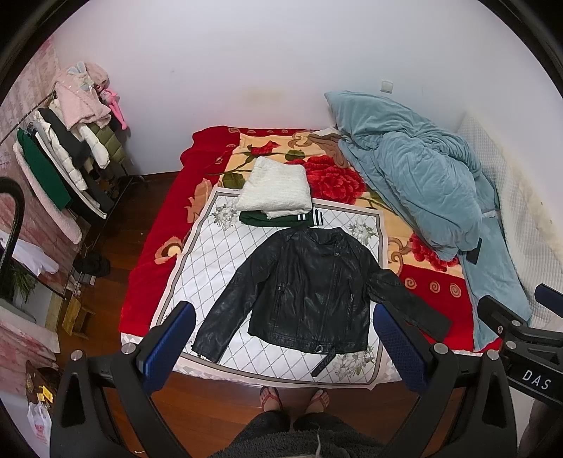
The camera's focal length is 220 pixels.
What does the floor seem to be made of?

Dark reddish wood

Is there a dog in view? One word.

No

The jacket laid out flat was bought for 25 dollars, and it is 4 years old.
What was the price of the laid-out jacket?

25 dollars

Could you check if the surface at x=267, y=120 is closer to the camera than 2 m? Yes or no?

Yes.

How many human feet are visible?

Two feet

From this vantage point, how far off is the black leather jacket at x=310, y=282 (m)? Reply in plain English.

Approximately 0.751 m.

